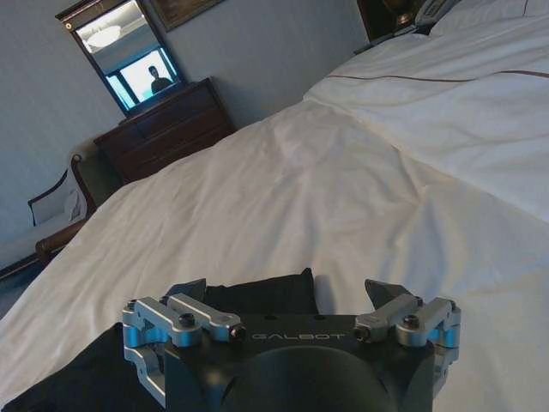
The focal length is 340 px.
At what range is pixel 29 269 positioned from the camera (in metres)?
3.586

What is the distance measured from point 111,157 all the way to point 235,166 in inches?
93.64

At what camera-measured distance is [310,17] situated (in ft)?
10.531

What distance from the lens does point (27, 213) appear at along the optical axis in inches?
142.74

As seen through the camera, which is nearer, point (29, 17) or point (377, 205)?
point (377, 205)

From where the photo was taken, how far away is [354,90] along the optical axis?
3.299 ft

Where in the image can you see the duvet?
[343,197]

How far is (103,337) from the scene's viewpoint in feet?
1.749

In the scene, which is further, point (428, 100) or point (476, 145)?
point (428, 100)

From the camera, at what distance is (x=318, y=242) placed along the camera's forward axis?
1.781 ft

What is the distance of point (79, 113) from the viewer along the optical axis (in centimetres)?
330.4

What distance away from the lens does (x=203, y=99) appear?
115.28 inches

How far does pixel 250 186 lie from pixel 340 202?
0.313 meters

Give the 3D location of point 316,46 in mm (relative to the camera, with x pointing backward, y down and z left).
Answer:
(-3315, -1606, -457)

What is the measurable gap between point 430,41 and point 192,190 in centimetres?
80.9

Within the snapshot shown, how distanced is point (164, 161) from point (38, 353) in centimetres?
262.3

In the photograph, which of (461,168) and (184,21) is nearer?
(461,168)

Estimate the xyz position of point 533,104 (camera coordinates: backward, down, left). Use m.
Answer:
(-0.429, -0.135, -0.339)
